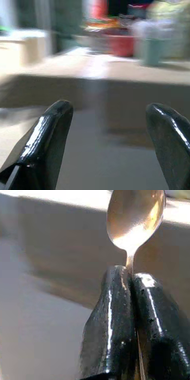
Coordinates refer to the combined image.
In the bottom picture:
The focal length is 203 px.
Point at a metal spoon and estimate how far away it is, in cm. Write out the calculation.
Position in the image: (135, 204)
Edge pixels: (109, 204), (159, 224)
Span in the image = √((159 - 109)² + (224 - 204)²) = 54 px
Actual span ≈ 3.5 cm
Distance = focal length × actual span / span in the image = 203 × 3.5 / 54 = 13.2 cm
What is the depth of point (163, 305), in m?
0.068
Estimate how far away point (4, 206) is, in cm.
37.8
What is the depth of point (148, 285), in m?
0.077
